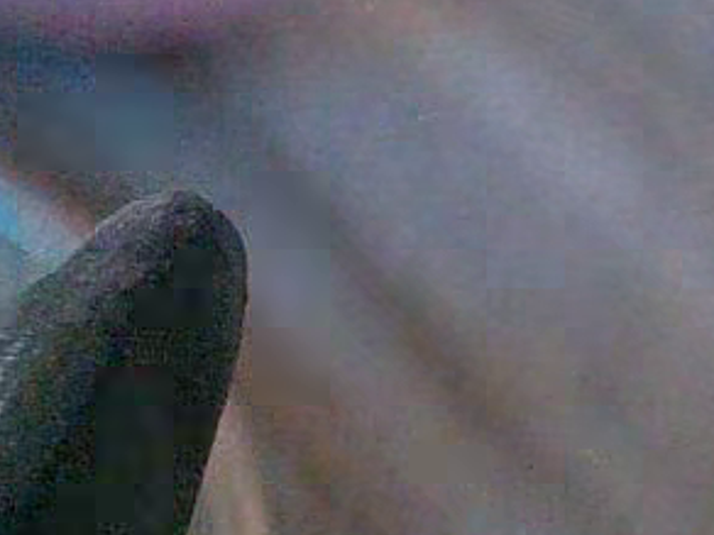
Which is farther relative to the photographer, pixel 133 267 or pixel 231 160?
pixel 231 160

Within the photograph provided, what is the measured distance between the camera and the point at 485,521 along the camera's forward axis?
6.42 inches

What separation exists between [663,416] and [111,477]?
0.458 feet

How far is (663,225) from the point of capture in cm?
22.3

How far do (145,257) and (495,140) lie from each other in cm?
15.0

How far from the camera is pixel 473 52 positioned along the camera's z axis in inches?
9.40

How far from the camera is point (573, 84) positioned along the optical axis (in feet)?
0.804

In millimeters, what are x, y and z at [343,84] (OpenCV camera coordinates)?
(-3, -41, 216)

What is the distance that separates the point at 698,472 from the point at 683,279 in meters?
0.049

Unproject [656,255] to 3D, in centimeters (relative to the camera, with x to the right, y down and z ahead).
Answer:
(6.7, -0.3, 21.6)

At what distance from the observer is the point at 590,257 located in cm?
20.9

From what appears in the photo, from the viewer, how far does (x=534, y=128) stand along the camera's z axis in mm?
229

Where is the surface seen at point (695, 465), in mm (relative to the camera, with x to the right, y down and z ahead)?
(64, 37, 184)

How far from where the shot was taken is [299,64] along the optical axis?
21.5 cm

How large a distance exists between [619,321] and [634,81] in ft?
0.277

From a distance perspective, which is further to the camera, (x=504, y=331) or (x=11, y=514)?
(x=504, y=331)

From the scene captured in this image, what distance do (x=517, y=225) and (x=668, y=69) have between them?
90 millimetres

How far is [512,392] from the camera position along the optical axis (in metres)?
0.180

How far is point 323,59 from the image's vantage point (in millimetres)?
219

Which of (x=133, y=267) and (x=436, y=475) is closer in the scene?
(x=133, y=267)
